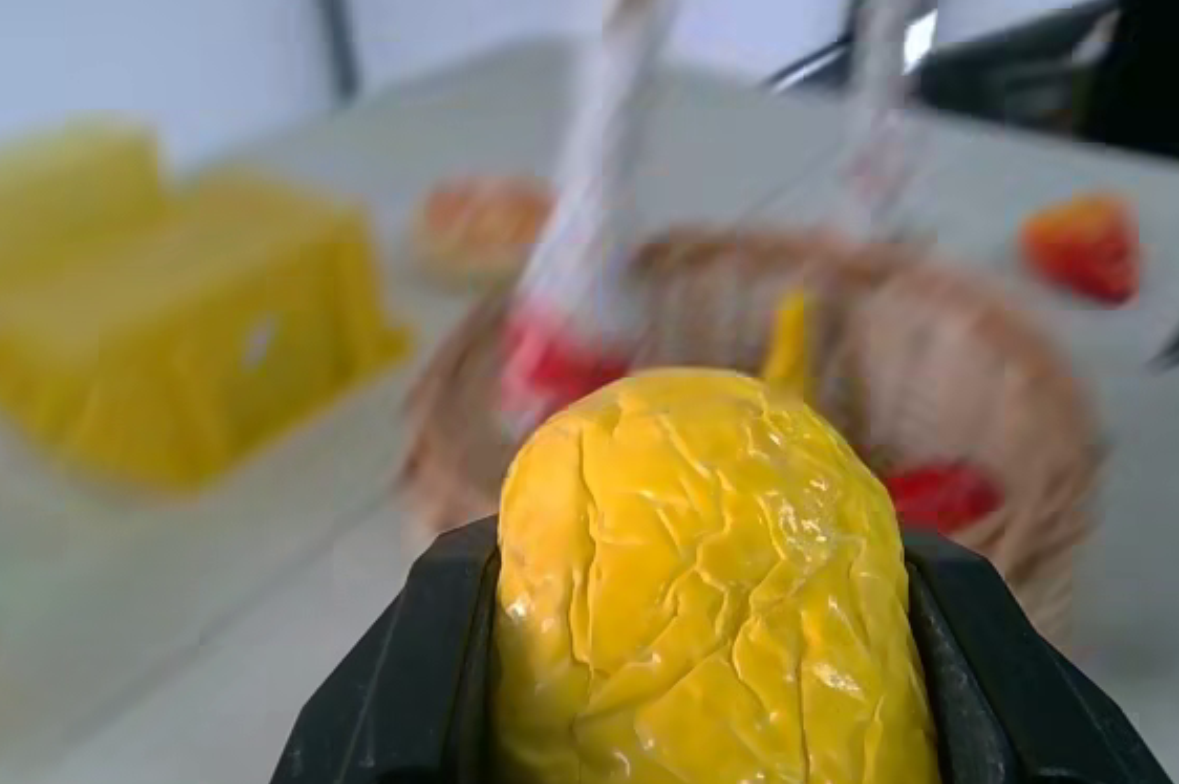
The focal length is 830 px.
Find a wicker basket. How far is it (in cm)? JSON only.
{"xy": [978, 426], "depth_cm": 26.4}
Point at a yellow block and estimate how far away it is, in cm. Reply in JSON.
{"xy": [183, 323], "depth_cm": 32.5}
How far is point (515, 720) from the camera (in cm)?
7.1
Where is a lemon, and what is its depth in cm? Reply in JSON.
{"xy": [714, 686], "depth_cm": 6.7}
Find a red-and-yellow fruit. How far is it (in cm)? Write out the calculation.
Location: (1083, 242)
Edge pixels: (1078, 198), (1078, 296)
Span in the image = 296 - 198 = 98 px
Actual span ≈ 5.6 cm
Distance from the camera = focal length × actual span / span in the image = 830 × 5.6 / 98 = 47.4 cm
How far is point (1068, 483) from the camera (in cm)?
20.1
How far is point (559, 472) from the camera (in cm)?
7.9
